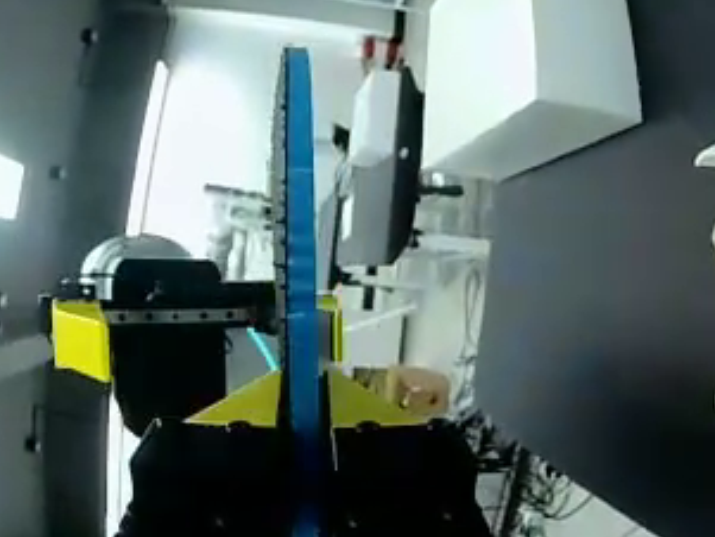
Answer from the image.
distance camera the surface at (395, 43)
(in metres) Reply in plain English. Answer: From the lens, the surface at (395, 43) is about 4.81m away.
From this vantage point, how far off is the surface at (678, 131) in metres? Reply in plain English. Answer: Along the camera's viewing axis, the surface at (678, 131) is 0.41m out.
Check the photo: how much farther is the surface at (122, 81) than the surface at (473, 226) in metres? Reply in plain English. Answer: Taking the surface at (473, 226) as the reference, the surface at (122, 81) is farther away by 2.01m.
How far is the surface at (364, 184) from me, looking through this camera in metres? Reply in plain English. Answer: In this image, the depth of the surface at (364, 184) is roughly 2.11m.
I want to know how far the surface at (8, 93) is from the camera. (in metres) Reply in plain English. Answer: The surface at (8, 93) lies at roughly 2.92m from the camera.
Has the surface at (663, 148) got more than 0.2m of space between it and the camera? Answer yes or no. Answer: Yes.
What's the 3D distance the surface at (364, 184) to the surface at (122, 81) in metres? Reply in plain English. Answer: Between the surface at (364, 184) and the surface at (122, 81), the distance is 3.55m.
